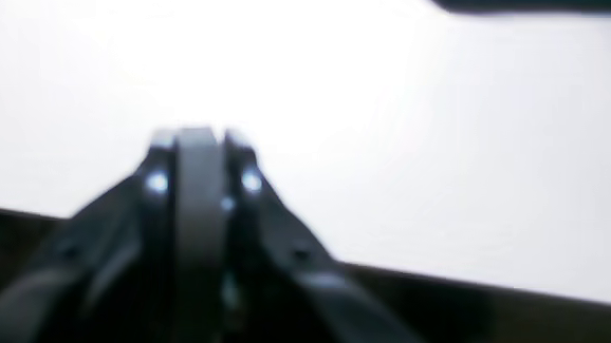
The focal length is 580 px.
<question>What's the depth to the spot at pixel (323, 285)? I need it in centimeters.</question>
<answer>Roughly 7.8 centimeters from the viewpoint.</answer>
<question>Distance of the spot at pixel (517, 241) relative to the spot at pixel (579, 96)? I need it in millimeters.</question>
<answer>I get 51 millimeters.</answer>
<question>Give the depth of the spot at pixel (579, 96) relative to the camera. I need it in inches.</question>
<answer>It's roughly 8.0 inches from the lens.</answer>
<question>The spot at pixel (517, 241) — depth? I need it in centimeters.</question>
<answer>18.9 centimeters from the camera.</answer>
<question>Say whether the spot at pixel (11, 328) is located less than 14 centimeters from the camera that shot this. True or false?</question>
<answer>true</answer>
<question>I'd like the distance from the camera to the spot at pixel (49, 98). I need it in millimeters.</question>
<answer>188 millimeters from the camera.</answer>
